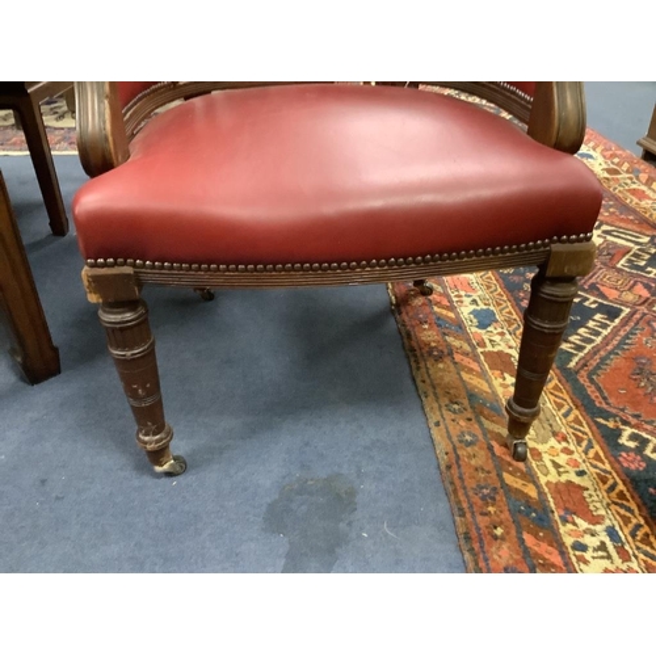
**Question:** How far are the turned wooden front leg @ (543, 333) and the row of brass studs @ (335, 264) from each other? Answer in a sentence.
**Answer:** Going straight from the turned wooden front leg @ (543, 333) to the row of brass studs @ (335, 264) covers 289 mm.

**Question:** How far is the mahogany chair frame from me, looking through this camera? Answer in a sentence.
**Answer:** From the lens, the mahogany chair frame is about 1035 mm away.

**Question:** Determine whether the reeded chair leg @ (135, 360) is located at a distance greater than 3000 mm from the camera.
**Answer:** no

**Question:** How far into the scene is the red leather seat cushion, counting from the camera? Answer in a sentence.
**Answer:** Looking through the camera, the red leather seat cushion is about 1009 mm away.

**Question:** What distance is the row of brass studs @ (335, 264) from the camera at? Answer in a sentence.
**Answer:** The distance from the camera to the row of brass studs @ (335, 264) comes out to 1039 mm.

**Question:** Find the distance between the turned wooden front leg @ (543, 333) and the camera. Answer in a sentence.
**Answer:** From the lens, the turned wooden front leg @ (543, 333) is about 1140 mm away.

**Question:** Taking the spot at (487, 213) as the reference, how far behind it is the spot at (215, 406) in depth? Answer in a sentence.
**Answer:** The additional distance from the camera to the spot at (215, 406), beyond the spot at (487, 213), is 346 mm.

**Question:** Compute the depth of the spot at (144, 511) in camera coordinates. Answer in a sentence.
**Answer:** From the lens, the spot at (144, 511) is about 1201 mm away.

